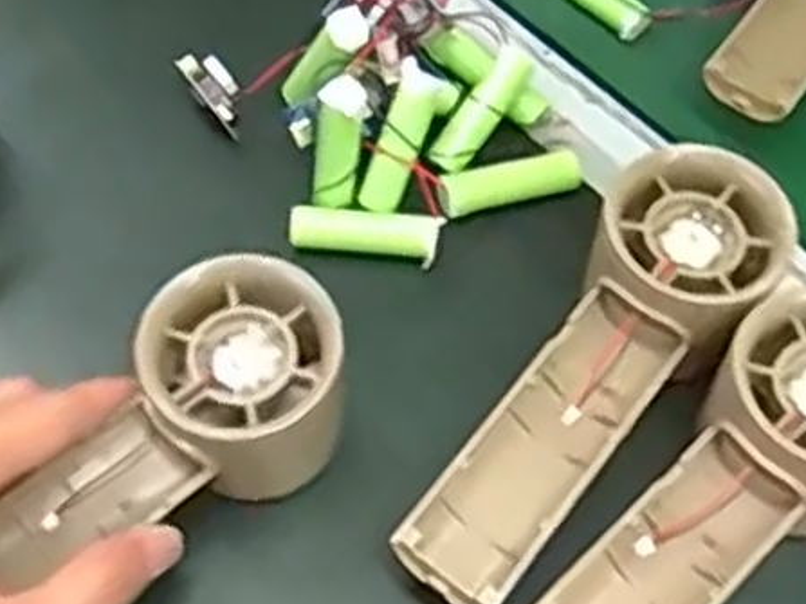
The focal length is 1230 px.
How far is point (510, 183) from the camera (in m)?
0.433
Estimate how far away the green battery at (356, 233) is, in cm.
42.4
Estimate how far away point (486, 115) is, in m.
0.430
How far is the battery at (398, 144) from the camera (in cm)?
42.5
